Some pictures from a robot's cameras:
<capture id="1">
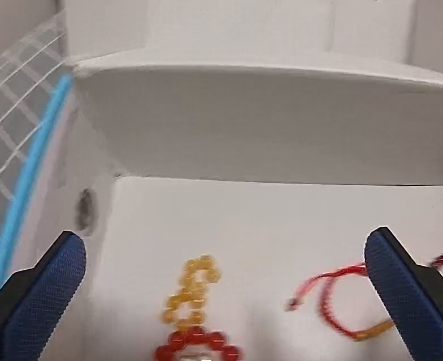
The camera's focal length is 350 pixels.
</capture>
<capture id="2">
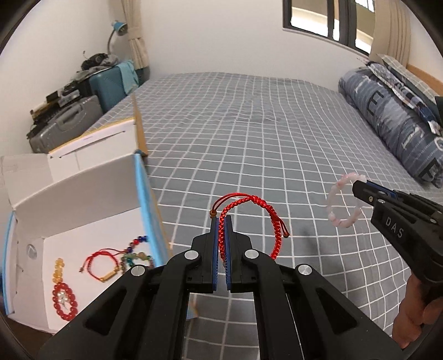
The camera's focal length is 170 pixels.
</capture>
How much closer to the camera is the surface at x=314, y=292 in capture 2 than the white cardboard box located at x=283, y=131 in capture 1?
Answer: 18.7 cm.
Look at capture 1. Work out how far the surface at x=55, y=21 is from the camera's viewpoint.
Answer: ~42.1 cm.
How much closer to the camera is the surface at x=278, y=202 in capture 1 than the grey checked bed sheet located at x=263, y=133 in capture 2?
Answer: 24.9 cm.
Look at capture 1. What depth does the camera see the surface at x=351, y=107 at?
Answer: ~21.1 cm.
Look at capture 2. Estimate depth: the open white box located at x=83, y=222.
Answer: ~25.7 cm.
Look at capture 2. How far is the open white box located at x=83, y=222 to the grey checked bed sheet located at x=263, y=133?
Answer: ~55.6 cm.
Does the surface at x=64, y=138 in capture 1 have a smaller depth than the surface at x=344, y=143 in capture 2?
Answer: Yes.
